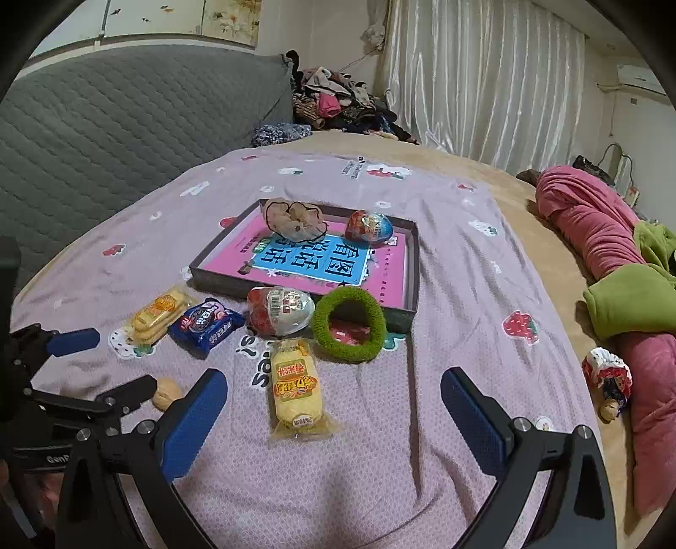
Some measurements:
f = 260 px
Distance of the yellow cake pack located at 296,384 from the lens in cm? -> Roughly 20.5 cm from the viewpoint.
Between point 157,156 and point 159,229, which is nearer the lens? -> Going with point 159,229.
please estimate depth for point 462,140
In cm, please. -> Depth: 197.6 cm.
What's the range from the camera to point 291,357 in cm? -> I'd estimate 23.0 cm.
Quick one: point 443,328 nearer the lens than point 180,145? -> Yes.
